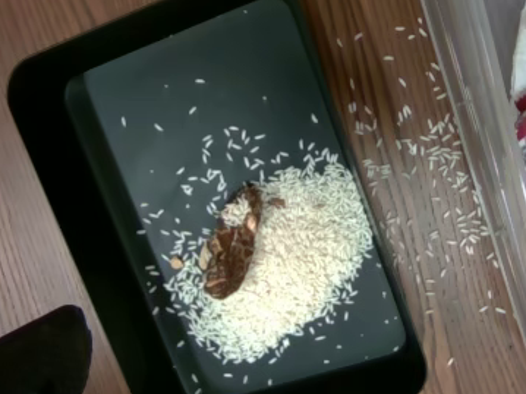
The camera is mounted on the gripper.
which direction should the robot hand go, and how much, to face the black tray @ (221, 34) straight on Go 0.062 m left and 0.014 m up.
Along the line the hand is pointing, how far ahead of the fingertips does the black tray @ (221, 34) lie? Roughly 0.237 m.
